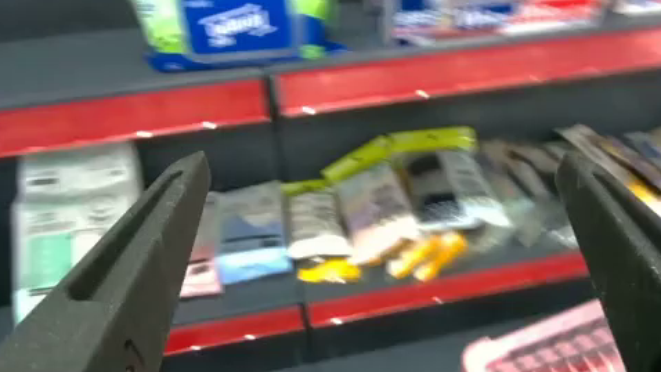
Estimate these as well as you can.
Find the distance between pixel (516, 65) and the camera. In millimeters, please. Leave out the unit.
475

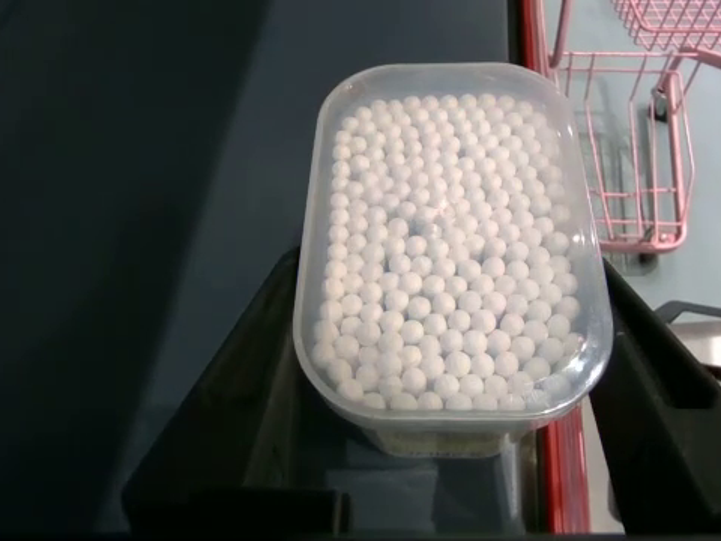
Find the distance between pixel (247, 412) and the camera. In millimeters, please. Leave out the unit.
90

